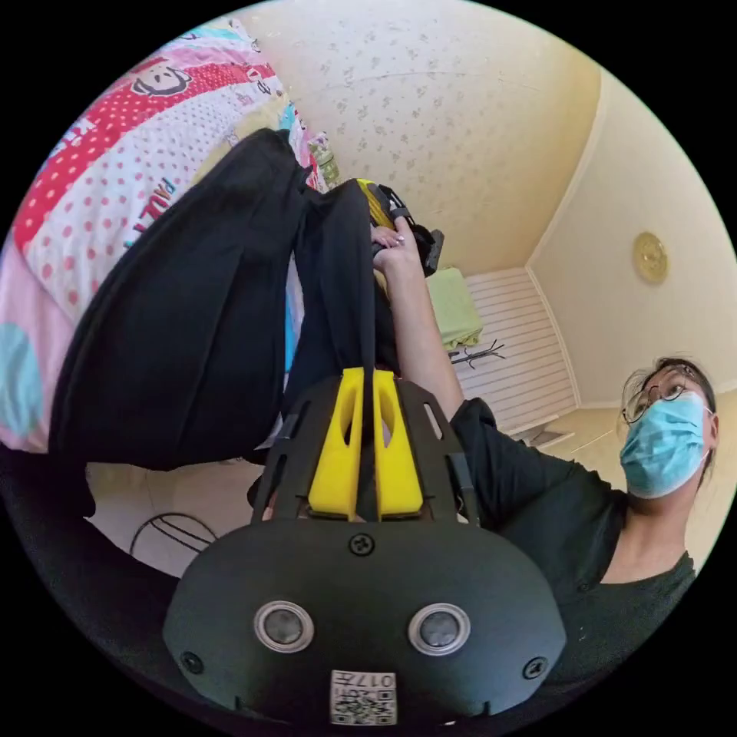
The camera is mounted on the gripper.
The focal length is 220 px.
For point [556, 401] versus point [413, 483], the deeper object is point [556, 401].
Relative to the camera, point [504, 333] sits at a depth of 289 centimeters.
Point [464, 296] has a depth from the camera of 276 centimeters.
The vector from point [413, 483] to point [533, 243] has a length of 387 centimeters.
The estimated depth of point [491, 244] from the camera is 239 centimeters.
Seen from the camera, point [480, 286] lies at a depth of 304 centimeters.
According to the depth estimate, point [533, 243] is 234 centimeters from the camera.
